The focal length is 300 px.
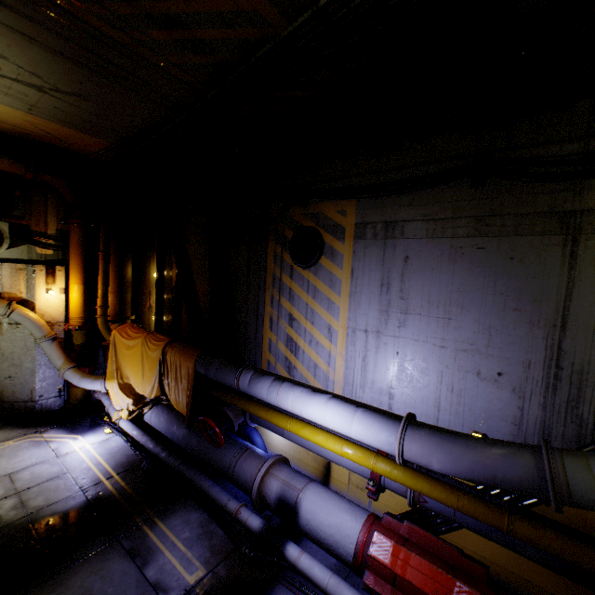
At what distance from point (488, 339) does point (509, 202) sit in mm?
1863

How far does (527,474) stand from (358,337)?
2856mm

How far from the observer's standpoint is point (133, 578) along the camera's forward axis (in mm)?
4004

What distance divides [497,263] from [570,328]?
3.64 ft

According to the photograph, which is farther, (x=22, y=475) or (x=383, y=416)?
(x=22, y=475)

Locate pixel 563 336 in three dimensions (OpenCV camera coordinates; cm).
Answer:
(326, 47, 364)

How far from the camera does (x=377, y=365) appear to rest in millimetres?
5098

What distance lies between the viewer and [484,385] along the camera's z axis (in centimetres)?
415

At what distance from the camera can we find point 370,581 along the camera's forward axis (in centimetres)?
378

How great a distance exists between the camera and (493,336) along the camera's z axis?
4082mm

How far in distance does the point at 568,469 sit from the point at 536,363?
139 cm

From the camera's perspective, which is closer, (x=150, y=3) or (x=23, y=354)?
(x=150, y=3)

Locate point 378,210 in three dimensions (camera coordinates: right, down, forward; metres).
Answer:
(1.38, -1.47, 5.03)

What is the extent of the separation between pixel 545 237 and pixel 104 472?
27.9 ft

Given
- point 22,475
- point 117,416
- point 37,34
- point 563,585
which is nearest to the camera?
point 563,585

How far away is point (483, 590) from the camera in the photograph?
11.0 ft

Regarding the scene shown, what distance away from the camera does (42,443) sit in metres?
6.80

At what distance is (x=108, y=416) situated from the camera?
26.8 feet

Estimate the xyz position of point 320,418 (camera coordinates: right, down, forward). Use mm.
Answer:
(335, 1786, 4379)

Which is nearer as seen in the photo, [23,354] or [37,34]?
[37,34]

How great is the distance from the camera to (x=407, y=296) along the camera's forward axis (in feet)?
15.6

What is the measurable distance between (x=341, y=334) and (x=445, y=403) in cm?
197

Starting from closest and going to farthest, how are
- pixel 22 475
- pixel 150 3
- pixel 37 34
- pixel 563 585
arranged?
pixel 150 3 → pixel 563 585 → pixel 37 34 → pixel 22 475
